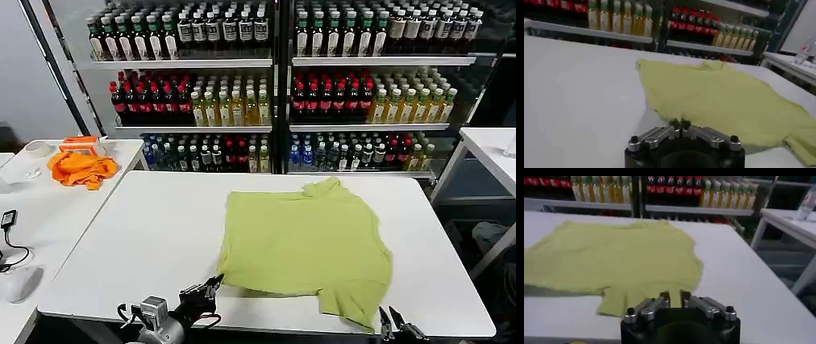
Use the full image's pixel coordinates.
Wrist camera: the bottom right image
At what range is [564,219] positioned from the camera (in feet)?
2.191

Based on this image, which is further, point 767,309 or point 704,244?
point 704,244

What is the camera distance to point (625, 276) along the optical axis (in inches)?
15.01

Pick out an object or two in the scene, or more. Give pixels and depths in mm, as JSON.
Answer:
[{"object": "sleeve", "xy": [622, 301], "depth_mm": 313}]

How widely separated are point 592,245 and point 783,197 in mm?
2349

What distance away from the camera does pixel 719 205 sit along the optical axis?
1.225 metres

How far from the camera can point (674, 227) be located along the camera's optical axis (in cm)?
67.1

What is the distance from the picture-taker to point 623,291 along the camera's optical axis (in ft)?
1.110

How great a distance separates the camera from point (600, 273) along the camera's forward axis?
1.259 ft

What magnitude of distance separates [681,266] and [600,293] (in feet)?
0.717

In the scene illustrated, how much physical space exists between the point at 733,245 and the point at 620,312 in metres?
0.471

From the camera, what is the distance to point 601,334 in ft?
0.838

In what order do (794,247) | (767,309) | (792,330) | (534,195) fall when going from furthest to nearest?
(794,247) > (534,195) > (767,309) > (792,330)

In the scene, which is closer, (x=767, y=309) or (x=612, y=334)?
(x=612, y=334)

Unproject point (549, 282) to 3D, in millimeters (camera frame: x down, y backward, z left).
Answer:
(44, -344, 281)

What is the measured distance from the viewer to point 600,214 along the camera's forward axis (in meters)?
1.304

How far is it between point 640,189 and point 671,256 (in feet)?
2.573

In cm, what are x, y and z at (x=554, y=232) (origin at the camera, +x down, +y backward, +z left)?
(-11.5, -55.4, 43.6)
